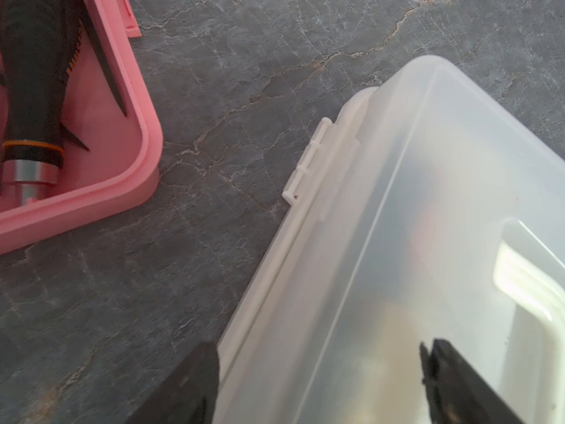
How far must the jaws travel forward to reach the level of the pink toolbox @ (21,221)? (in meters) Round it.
0.04 m.

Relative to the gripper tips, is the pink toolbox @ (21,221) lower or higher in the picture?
Higher.

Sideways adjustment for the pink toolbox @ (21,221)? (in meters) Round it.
Left 0.11 m.

